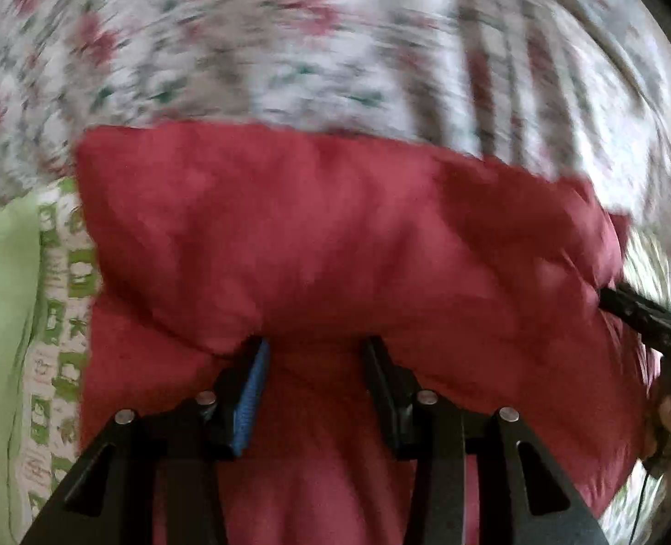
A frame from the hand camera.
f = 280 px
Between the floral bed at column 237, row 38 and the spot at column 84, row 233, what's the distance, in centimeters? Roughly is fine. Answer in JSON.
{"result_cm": 20}
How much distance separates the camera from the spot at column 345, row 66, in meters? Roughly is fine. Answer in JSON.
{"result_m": 0.14}
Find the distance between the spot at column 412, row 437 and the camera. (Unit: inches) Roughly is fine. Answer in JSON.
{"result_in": 3}
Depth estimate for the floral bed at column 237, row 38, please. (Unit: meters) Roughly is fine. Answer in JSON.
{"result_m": 0.12}
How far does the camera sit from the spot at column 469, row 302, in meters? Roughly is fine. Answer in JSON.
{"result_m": 0.12}
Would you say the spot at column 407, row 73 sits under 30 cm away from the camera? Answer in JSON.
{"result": true}
